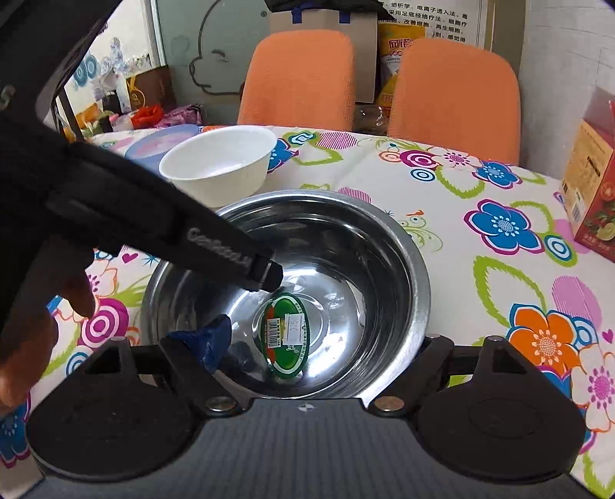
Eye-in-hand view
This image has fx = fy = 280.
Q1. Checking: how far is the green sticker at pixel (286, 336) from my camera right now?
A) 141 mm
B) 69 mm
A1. A) 141 mm

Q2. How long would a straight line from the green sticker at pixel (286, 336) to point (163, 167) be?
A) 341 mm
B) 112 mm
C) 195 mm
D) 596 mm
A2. C) 195 mm

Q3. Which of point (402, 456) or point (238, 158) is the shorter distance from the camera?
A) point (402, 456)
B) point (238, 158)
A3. A) point (402, 456)

